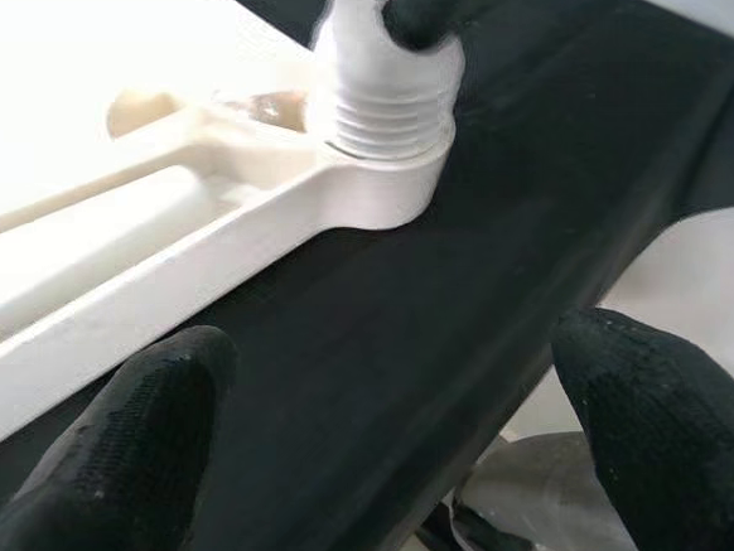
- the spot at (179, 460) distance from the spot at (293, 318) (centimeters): 15.3
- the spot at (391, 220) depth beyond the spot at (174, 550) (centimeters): 18.8
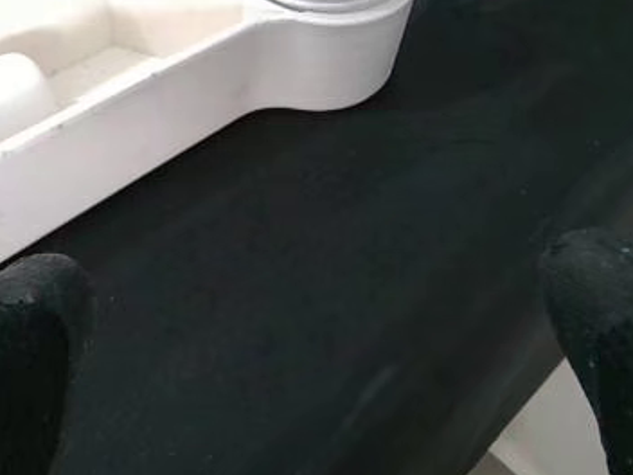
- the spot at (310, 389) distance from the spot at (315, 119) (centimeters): 9.9
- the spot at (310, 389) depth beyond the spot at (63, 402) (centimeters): 11.9
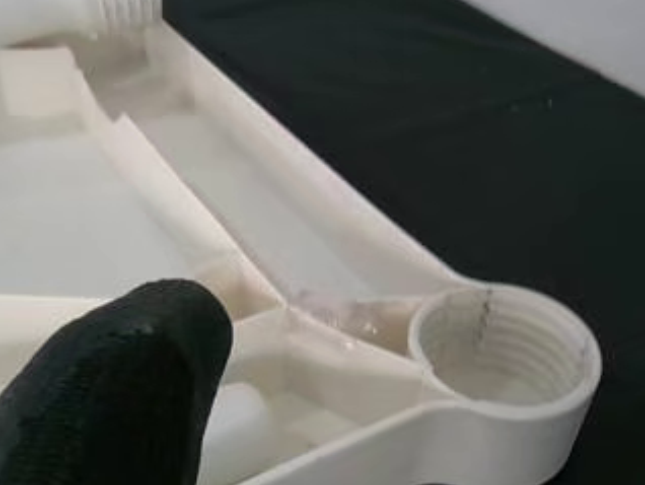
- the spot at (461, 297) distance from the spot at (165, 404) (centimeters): 16.9
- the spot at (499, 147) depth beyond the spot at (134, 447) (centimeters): 33.3
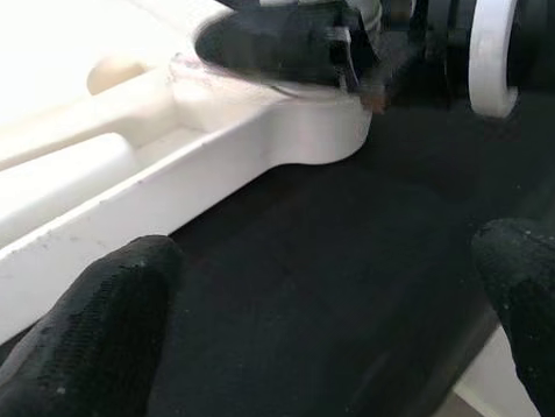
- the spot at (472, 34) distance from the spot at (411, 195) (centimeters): 11.3
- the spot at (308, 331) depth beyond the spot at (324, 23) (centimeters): 5.3
